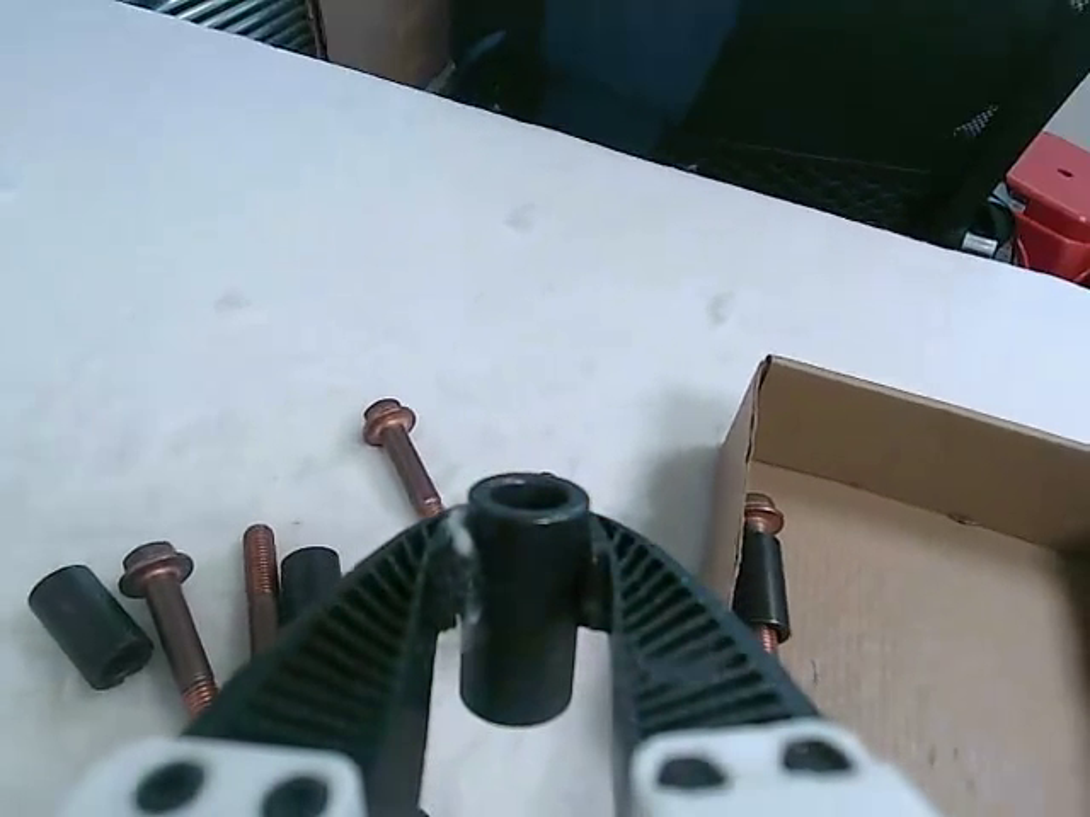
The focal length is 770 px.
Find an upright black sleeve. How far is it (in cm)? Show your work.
Pixel: (525, 596)
Edge pixels: (468, 599), (589, 600)
Size in pixels = √((589 - 468)² + (600 - 599)²) = 121 px
Actual size ≈ 1.9 cm
Distance from the camera = focal length × actual size / size in pixels = 770 × 1.9 / 121 = 12.1 cm
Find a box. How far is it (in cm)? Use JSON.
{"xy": [886, 434], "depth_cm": 28.3}
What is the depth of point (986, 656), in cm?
26.4
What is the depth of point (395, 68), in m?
1.335
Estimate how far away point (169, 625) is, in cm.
22.2
